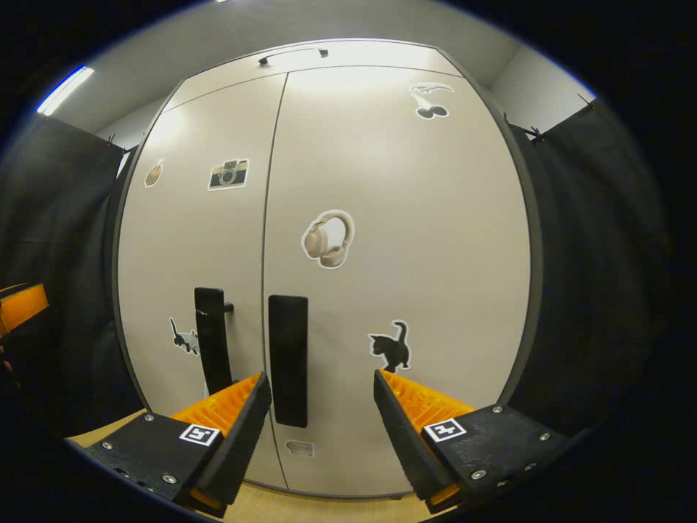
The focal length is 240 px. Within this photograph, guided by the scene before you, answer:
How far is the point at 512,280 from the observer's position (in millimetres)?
186

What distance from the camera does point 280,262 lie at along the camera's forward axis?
204mm

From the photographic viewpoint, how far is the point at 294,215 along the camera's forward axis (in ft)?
0.676

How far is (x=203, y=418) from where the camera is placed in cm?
6.4

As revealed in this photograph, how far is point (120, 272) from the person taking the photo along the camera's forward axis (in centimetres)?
22.2

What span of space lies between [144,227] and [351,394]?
0.347m

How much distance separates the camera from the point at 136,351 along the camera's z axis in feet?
0.684

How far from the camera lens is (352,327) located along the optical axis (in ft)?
0.636

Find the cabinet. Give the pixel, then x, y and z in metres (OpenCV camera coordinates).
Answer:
[404,240], at (0.048, -0.021, 0.197)

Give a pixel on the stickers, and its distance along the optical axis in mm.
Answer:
(327,238), 200 mm

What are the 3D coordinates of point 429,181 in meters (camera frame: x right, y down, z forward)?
(0.079, -0.085, 0.200)

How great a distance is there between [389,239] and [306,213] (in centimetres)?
7.9

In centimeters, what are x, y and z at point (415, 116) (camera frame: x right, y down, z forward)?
(8.2, -18.4, 20.7)

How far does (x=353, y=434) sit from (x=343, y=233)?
0.236 meters

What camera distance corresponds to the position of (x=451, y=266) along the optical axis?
192mm

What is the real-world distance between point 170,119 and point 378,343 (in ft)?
1.629
